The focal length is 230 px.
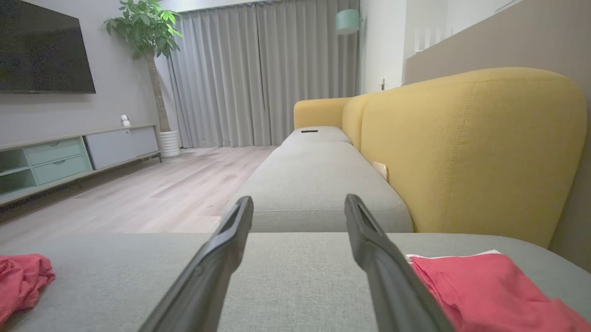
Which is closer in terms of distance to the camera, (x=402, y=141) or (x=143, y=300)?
(x=143, y=300)

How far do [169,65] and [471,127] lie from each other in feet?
14.051

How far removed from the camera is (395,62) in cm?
172.8

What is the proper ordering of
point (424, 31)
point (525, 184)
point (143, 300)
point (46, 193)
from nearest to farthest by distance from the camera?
point (143, 300) → point (525, 184) → point (424, 31) → point (46, 193)

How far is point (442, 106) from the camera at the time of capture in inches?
21.36

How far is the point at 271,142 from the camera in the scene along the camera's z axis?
3800 mm

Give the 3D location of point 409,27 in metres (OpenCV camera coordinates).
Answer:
(0.770, -1.068, 1.516)

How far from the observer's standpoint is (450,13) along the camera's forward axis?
4.710 feet

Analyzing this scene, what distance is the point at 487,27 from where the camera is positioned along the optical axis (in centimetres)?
77.4

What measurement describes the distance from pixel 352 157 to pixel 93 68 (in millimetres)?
2938

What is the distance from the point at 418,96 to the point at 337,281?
0.657m

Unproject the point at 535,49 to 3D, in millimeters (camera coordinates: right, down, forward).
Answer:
(666, -377, 590)

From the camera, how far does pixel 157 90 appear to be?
3.020 metres

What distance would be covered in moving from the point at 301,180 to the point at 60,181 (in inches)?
83.79

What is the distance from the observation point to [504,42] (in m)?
0.703

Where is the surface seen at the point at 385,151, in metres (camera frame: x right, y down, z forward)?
(0.380, -0.139, 0.969)

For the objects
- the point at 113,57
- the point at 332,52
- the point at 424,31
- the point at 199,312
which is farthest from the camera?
the point at 332,52

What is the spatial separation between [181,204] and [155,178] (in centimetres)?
91.3

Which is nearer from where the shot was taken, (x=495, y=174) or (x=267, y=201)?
(x=495, y=174)

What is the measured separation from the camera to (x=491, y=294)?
0.722 feet

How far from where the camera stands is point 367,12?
2.704 meters

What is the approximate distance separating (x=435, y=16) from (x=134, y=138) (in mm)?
2948

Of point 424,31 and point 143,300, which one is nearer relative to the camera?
point 143,300
